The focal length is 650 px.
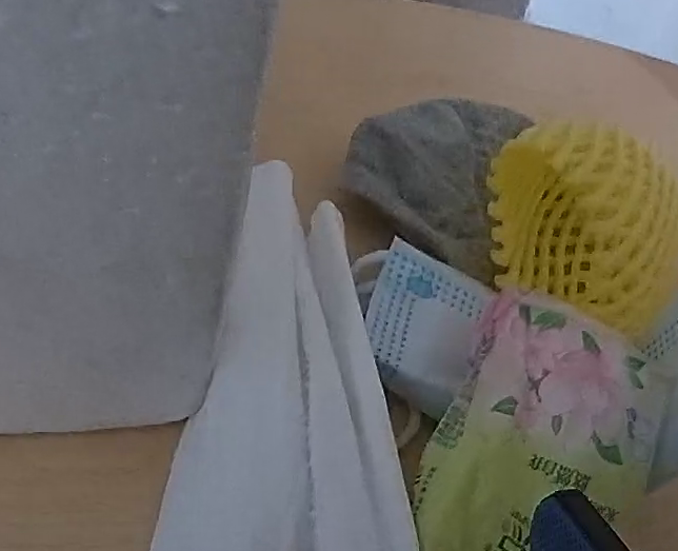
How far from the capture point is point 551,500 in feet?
0.338

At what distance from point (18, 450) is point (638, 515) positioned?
167 millimetres

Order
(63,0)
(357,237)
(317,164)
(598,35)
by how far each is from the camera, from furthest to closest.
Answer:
(598,35) → (317,164) → (357,237) → (63,0)

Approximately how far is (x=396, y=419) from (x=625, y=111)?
26.1 centimetres

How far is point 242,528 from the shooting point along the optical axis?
11.7cm

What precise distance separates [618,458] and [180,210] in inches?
4.50

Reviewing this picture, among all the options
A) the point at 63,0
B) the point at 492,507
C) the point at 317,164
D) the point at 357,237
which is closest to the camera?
the point at 63,0

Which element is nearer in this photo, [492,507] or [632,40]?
[492,507]

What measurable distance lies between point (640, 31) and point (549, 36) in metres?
1.480

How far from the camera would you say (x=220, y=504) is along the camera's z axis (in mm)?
120

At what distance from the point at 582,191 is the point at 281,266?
3.11 inches

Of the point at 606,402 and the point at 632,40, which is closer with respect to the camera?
the point at 606,402

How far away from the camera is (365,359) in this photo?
146mm

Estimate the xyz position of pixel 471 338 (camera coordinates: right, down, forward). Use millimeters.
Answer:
(34, 16, 164)

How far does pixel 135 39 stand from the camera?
0.071 meters

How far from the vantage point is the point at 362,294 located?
166mm

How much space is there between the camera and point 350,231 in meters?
0.210

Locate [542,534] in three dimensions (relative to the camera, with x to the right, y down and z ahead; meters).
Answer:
(0.037, 0.045, 0.104)

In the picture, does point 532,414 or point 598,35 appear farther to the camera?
point 598,35

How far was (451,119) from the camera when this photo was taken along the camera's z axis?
210 millimetres

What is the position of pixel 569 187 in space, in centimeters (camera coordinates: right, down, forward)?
(5.9, -2.3, 15.8)

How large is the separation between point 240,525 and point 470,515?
0.047m

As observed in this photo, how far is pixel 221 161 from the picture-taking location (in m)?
0.090
